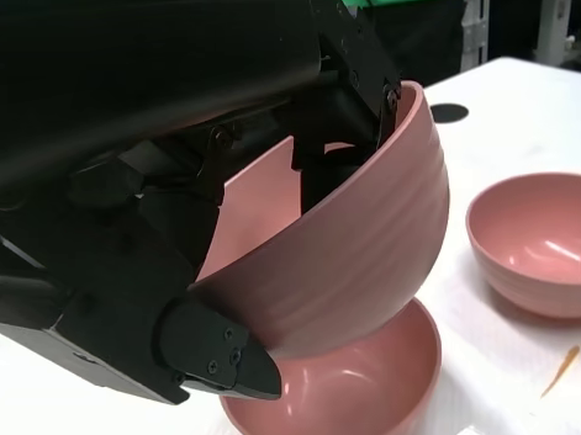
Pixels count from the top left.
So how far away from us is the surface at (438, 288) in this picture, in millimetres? 354 mm
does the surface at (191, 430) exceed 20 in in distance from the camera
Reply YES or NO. NO
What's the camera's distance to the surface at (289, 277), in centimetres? 12.5 cm
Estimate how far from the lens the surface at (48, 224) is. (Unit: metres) 0.081 m
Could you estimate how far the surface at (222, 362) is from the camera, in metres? 0.117 m
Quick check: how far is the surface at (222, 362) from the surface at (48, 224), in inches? 2.1 in
